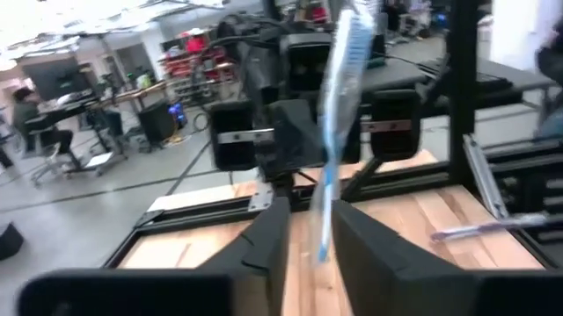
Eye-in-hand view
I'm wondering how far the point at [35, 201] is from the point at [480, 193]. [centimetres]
Just about 443.9 centimetres.

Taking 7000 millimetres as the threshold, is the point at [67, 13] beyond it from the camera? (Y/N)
N

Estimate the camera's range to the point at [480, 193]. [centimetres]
About 50.6 centimetres.

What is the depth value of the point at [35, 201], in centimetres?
Approximately 339.3 centimetres.

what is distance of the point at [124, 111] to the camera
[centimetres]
The camera is 442.2 centimetres from the point at [124, 111].

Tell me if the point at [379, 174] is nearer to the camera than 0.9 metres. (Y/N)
Y

